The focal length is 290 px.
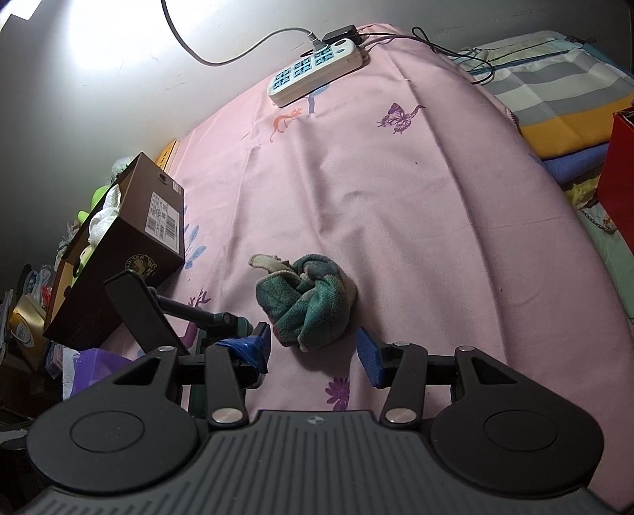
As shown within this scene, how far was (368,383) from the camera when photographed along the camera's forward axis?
0.176 meters

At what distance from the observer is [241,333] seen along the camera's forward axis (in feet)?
0.816

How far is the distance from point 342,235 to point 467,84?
0.796 feet

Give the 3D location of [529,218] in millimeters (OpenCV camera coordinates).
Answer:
(152, -28, 171)

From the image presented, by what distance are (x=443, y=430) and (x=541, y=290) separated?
0.153 meters

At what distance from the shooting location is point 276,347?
229mm

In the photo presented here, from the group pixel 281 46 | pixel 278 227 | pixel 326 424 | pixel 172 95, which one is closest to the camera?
pixel 326 424

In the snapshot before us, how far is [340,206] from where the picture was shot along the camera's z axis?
0.879 ft

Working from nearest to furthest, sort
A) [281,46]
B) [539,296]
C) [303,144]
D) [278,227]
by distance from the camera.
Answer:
[539,296], [278,227], [303,144], [281,46]

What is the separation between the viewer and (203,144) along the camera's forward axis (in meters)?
0.564

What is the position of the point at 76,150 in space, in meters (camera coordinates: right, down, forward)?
(-0.715, -0.318, 0.618)

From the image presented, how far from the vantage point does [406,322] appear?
0.186 m

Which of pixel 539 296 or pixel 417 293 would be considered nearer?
pixel 539 296

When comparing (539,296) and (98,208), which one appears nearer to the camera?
(539,296)

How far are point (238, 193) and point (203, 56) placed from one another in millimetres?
430

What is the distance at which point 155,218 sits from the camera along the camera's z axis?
0.362m

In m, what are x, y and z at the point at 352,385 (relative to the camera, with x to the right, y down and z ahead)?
(0.023, 0.084, 0.180)

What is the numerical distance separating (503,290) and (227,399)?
172 mm

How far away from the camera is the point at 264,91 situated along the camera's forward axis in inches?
20.88

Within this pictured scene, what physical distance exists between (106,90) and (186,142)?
0.922 ft

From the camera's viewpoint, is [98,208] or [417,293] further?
[98,208]

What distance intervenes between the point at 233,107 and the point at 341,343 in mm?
585

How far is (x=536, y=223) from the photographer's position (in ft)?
0.548
